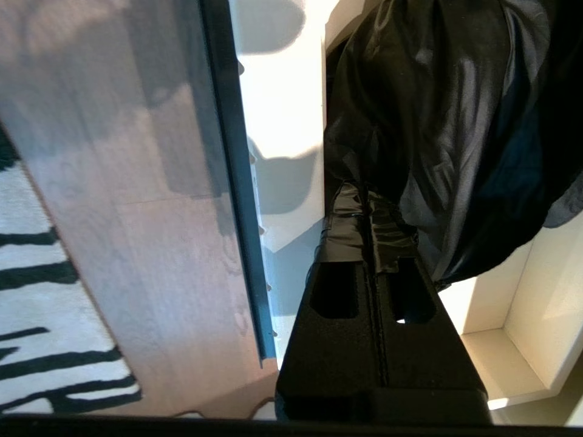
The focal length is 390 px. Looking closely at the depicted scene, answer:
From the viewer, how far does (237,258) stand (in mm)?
632

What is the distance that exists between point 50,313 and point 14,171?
0.782ft

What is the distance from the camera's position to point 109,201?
543mm

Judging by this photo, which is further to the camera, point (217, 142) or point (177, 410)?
point (177, 410)

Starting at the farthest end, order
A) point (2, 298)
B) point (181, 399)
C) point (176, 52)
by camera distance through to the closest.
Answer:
point (181, 399) > point (2, 298) > point (176, 52)

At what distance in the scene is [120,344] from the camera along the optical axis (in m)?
0.68

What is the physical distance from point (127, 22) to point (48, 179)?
8.71 inches

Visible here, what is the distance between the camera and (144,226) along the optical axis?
1.879ft

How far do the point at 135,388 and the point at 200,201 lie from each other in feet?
1.39

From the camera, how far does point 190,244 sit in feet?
1.98

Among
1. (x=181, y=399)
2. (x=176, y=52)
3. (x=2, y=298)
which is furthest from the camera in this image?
(x=181, y=399)

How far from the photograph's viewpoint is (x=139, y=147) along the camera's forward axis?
1.681 feet

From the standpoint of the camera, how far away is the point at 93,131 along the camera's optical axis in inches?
19.36

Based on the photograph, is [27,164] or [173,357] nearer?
[27,164]

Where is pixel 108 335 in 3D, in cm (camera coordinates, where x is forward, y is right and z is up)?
(66.8, -30.2, -19.5)

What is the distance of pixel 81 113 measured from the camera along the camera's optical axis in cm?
47.8

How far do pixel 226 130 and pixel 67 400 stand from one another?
0.59 m

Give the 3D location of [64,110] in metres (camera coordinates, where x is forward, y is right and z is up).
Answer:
(0.473, -0.264, 0.126)

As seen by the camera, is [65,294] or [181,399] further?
[181,399]

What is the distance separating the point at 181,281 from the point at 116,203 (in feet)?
0.53

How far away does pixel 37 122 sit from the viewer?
1.558ft

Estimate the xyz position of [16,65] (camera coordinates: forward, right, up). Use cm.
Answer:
(44.2, -29.6, 16.6)

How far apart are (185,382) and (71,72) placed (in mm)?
578
